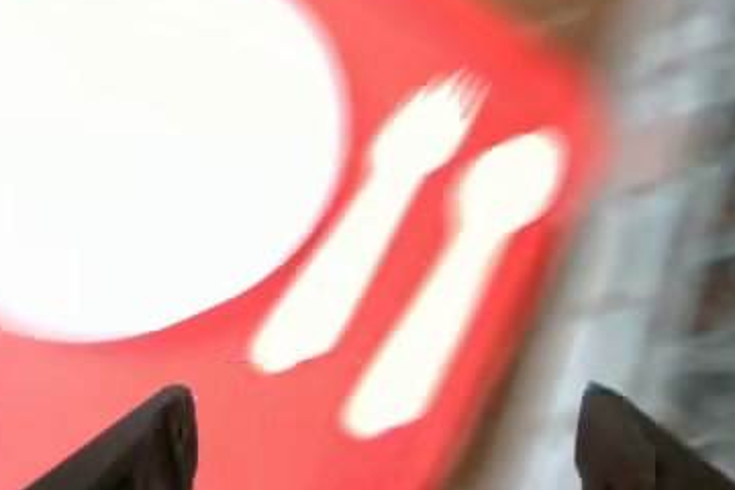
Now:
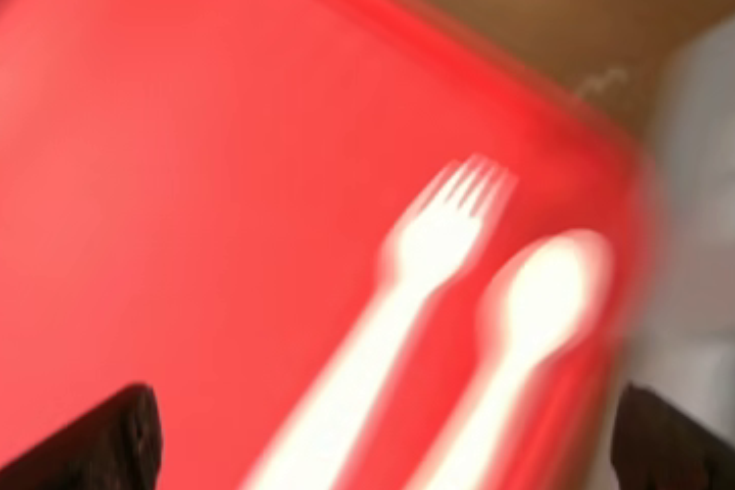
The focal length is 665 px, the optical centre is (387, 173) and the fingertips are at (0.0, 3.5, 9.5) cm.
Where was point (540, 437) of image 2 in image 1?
[507, 290]
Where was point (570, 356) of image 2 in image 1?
[535, 226]
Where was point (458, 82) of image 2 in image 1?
[443, 11]
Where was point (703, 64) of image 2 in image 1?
[641, 4]
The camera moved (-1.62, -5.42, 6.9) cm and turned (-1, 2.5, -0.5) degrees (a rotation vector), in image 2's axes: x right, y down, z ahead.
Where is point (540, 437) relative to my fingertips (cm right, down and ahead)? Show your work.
Match in image 1: (507, 290)
Lens distortion: small
With the camera's turn undone = (507, 290) rotated by (1, -2.5, 0.5) degrees = (476, 278)
Disparity in y = 278 - 437 = -159 px
Pixels from centre = 278 - 173 = 105 px
Depth = (focal length * move down - pixels from centre * move ahead) / disparity = (665 * (-5.42) - 105 * 6.9) / (-159) = (-3604.3 - 724.5) / (-159) = -4328.8 / (-159) = 27.2 cm
Right of the camera = (x - centre x) * depth / focal length = (540 - 387) * 27.2 / 665 = 6.3 cm
Down from the camera = (y - centre y) * depth / focal length = (437 - 173) * 27.2 / 665 = 10.8 cm
From the fingertips = (right, down, depth) - fingertips = (6.3, 10.8, 27.2) - (0.0, 3.5, 9.5) = (6.3, 7.3, 17.7) cm
If I closed now, would that point be between the fingertips? no
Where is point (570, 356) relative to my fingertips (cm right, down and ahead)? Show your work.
Match in image 1: (535, 226)
Lens distortion: small
With the camera's turn undone = (535, 226) rotated by (1, -2.5, 0.5) degrees = (504, 215)
Disparity in y = 215 - 356 = -141 px
Pixels from centre = 215 - 173 = 42 px
Depth = (focal length * move down - pixels from centre * move ahead) / disparity = (665 * (-5.42) - 42 * 6.9) / (-141) = (-3604.3 - 289.8) / (-141) = -3894.1 / (-141) = 27.6 cm
Right of the camera = (x - centre x) * depth / focal length = (570 - 387) * 27.6 / 665 = 7.6 cm
Down from the camera = (y - centre y) * depth / focal length = (356 - 173) * 27.6 / 665 = 7.6 cm
From the fingertips = (right, down, depth) - fingertips = (7.6, 7.6, 27.6) - (0.0, 3.5, 9.5) = (7.6, 4.1, 18.1) cm
If I closed now, would that point be between the fingertips? no
